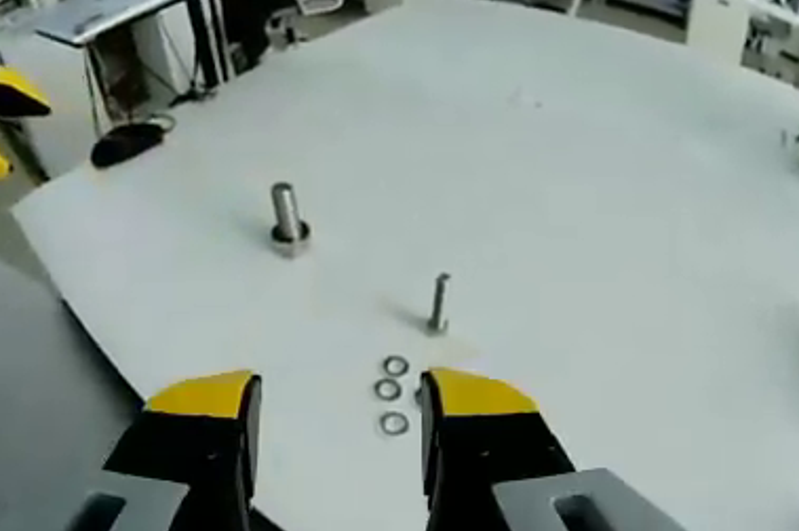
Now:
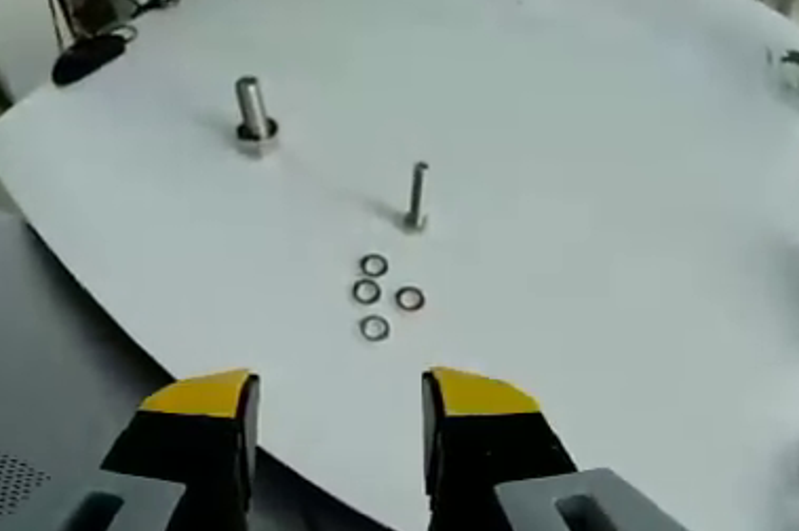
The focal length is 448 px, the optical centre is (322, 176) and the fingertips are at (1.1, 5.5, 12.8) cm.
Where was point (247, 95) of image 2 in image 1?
[282, 200]
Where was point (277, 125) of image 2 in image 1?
[308, 227]
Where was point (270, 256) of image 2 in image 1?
[298, 353]
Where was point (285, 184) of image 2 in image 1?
[314, 287]
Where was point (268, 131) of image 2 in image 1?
[300, 234]
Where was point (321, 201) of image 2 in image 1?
[348, 304]
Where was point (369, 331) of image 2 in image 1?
[388, 426]
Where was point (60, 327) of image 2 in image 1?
[92, 404]
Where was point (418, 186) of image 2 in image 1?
[440, 294]
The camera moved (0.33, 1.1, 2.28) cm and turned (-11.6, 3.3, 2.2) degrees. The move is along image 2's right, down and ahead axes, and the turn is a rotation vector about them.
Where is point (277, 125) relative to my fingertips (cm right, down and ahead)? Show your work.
Same point in image 1: (308, 227)
Lens distortion: too large to triangulate
Estimated depth ≈ 36.8 cm
Right of the camera = (x - centre x) × depth / focal length = (277 - 322) × 36.8 / 448 = -3.7 cm
Down from the camera = (y - centre y) × depth / focal length = (125 - 176) × 36.8 / 448 = -4.2 cm
From the fingertips = (right, down, depth) - fingertips = (-3.7, -4.2, 36.8) - (1.1, 5.5, 12.8) = (-4.8, -9.7, 24.0) cm
Between the fingers? no
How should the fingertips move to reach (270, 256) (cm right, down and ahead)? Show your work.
Same point in image 1: (298, 353)
Lens distortion: small
With the camera's turn undone = (298, 353) rotated by (11.6, -3.3, -2.2) degrees = (279, 256)
Shift in x = 279 - 270 = 9 px, too small to triangulate
Estimated depth ≈ 29.8 cm
Right of the camera = (x - centre x) × depth / focal length = (270 - 322) × 29.8 / 448 = -3.5 cm
Down from the camera = (y - centre y) × depth / focal length = (256 - 176) × 29.8 / 448 = 5.3 cm
From the fingertips = (right, down, depth) - fingertips = (-3.5, 5.3, 29.8) - (1.1, 5.5, 12.8) = (-4.6, -0.2, 17.0) cm
Between the fingers? no
